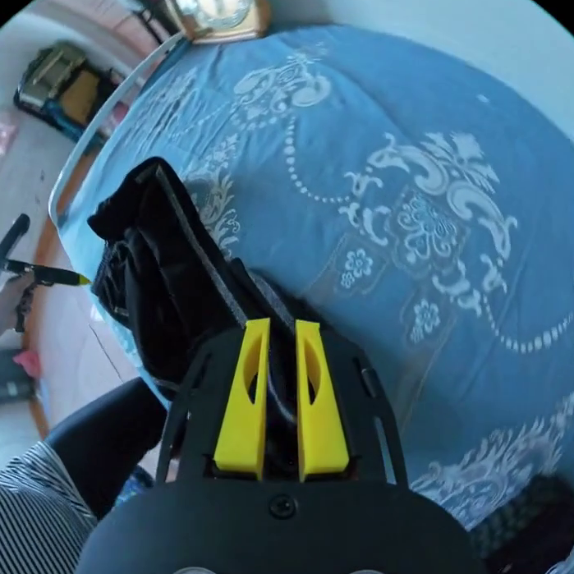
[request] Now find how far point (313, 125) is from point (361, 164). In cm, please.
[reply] 16.2
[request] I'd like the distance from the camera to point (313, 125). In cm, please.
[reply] 47.4
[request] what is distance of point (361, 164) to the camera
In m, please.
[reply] 0.426
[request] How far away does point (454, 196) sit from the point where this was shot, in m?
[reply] 0.363
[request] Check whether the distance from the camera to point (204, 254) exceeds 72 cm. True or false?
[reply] False.
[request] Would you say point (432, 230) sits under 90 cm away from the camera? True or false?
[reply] True.
